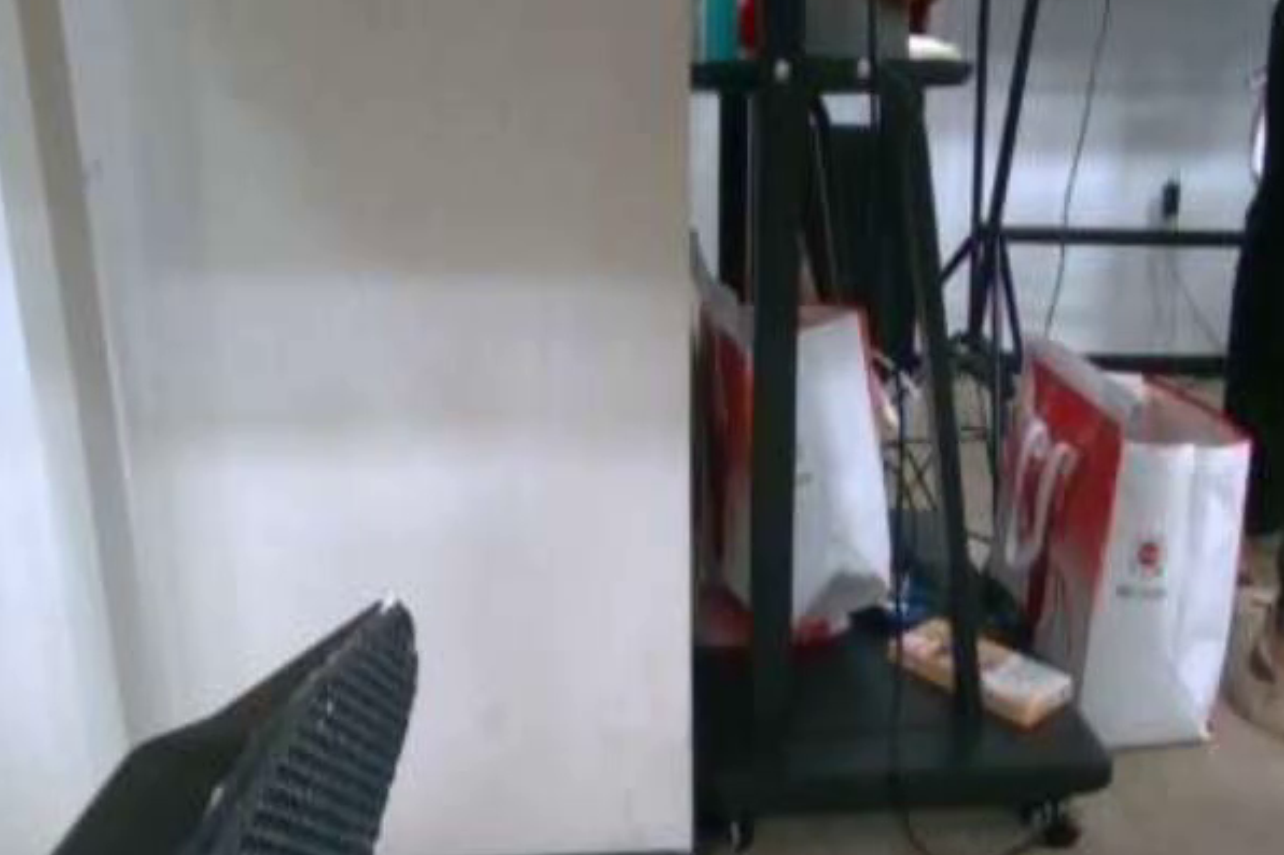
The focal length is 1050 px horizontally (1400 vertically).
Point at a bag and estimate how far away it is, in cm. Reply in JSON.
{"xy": [1123, 487], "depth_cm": 112.5}
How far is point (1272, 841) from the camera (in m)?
1.07
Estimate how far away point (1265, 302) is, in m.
1.44
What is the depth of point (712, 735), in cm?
103.3
